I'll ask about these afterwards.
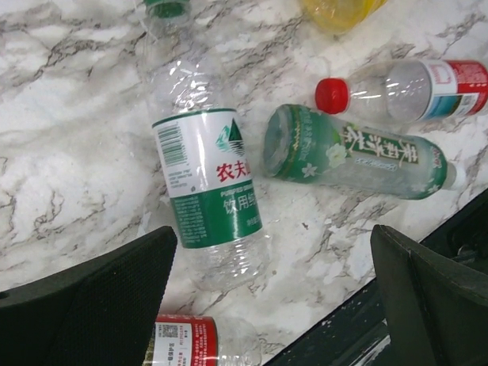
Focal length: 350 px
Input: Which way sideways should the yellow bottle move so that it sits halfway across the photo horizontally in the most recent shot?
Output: Left.
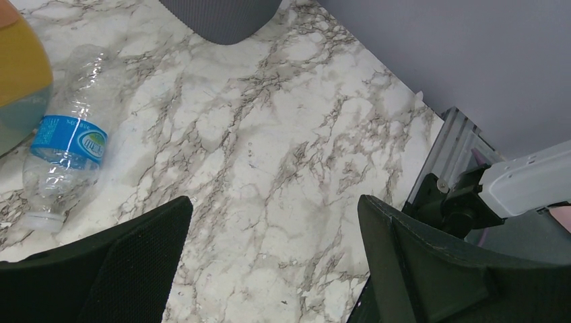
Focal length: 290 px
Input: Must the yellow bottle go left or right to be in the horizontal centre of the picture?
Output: Right.
